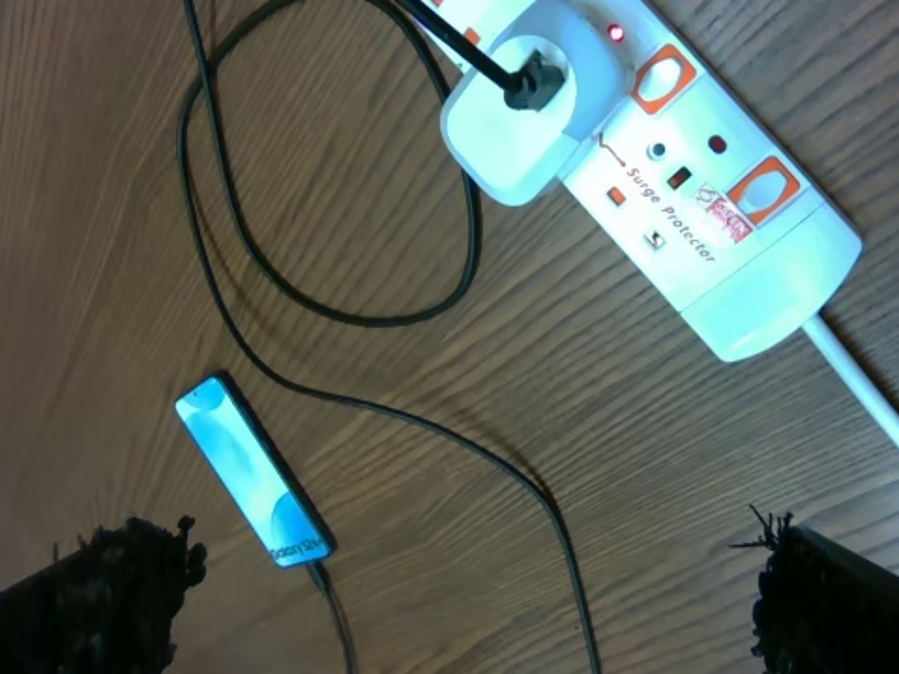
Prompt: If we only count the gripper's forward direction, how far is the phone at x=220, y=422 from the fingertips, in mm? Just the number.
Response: 308

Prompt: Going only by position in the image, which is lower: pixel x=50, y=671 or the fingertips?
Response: pixel x=50, y=671

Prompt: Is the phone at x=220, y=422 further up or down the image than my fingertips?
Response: up

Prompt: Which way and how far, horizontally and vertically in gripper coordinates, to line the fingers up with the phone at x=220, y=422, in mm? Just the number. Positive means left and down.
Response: [194, 174]

